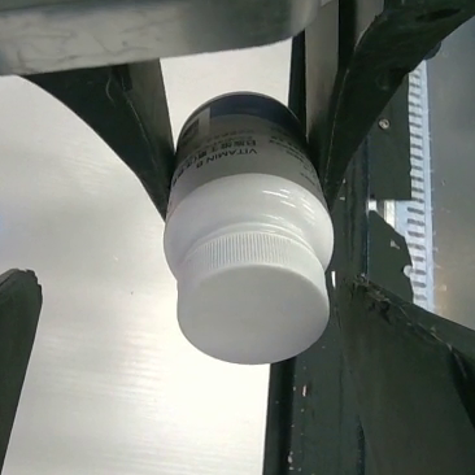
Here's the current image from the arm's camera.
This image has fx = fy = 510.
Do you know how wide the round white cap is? Edge to edge, the round white cap spans 0.037 metres.
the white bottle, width The real-world width of the white bottle is close to 0.047 metres.
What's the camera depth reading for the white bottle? The camera sees the white bottle at a depth of 0.130 metres.
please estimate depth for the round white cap The estimated depth of the round white cap from the camera is 0.126 metres.
